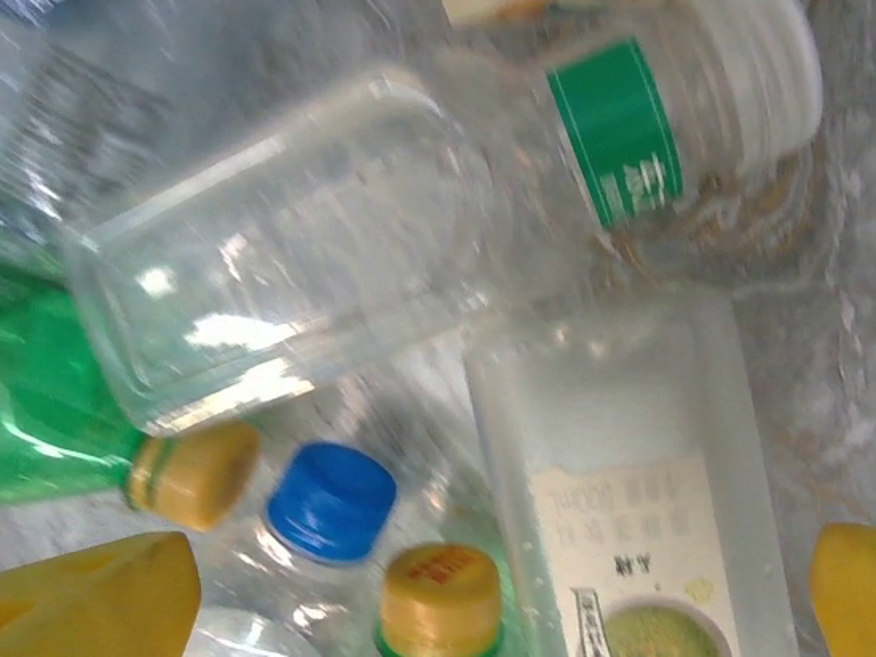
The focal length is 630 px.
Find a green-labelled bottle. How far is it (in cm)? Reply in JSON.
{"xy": [61, 440], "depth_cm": 15.7}
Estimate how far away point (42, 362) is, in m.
0.156
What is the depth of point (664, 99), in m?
0.118
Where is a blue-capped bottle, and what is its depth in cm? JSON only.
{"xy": [292, 576], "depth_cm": 19.7}
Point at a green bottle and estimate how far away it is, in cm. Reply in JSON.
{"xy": [441, 629], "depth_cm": 14.3}
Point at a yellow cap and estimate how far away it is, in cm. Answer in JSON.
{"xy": [189, 480], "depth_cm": 15.6}
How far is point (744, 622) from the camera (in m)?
0.119
